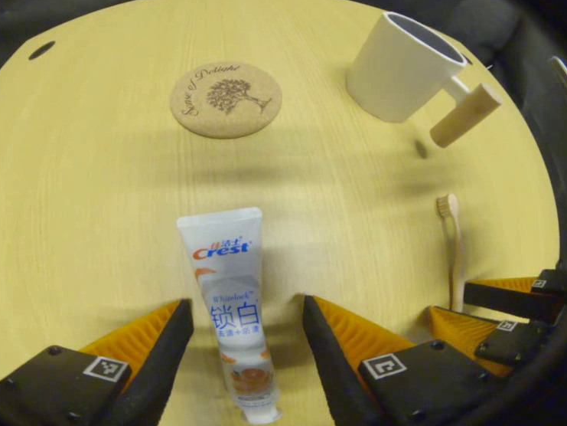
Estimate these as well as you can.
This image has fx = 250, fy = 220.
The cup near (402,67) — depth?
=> 15.2 centimeters.
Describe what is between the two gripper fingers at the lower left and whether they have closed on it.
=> A Crest toothpaste tube lies between the fingers, which are still open with gaps on both sides.
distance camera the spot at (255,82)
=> 20.2 centimeters.
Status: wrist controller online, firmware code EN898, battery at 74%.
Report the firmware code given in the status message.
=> The firmware code is EN898.
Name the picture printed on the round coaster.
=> A leafy tree
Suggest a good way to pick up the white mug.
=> Grip its handle, keeping it upright
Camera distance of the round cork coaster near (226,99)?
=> 19.0 centimeters.
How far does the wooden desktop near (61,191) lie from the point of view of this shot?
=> 14.5 centimeters.
